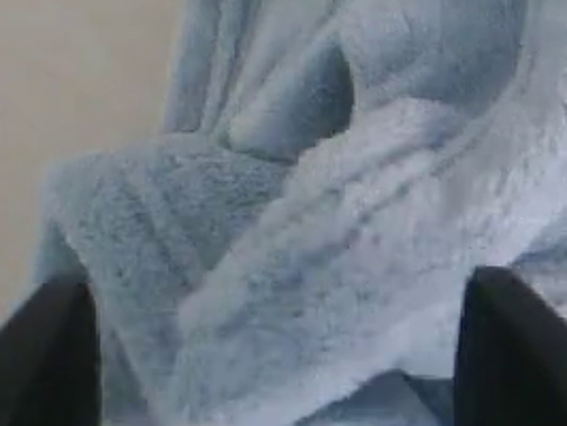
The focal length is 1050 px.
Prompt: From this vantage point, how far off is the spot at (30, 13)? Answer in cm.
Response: around 30.9 centimetres

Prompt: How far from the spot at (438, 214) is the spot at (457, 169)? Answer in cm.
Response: around 0.8 centimetres

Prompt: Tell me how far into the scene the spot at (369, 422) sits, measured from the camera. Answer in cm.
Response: around 18.4 centimetres

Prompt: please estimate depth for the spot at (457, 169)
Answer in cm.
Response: around 16.9 centimetres

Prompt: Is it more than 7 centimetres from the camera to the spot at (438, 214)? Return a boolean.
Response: true

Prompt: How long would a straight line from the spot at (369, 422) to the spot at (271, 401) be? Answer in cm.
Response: around 1.9 centimetres

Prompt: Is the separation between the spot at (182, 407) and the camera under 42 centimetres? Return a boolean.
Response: true

